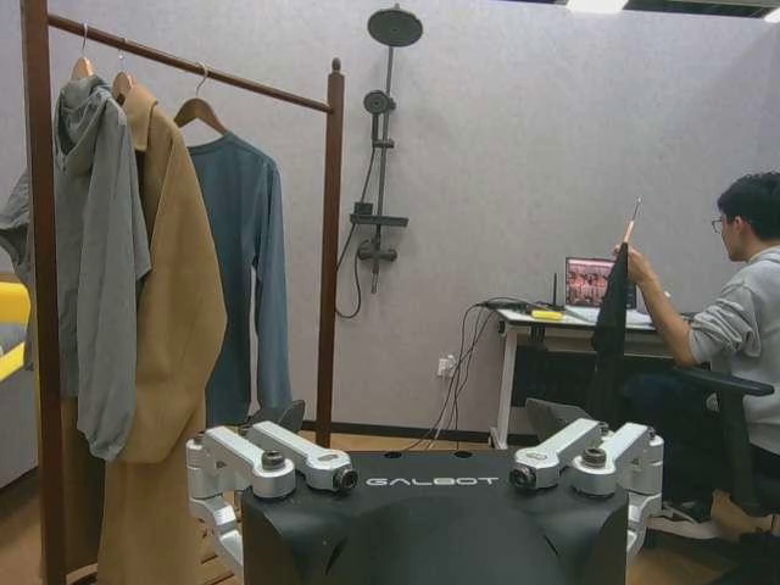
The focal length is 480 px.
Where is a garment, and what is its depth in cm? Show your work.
Position in the image: (613, 322)
Endpoints: (594, 331), (624, 334)
Size in the image = sqrt((624 - 594)^2 + (334 - 331)^2) = 30 px
Physical size ≈ 8.0 cm
Distance = focal length * physical size / size in the image = 480 * 8.0 / 30 = 128.0 cm
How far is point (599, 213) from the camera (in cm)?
233.9
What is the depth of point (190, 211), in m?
0.92
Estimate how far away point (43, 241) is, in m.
0.90
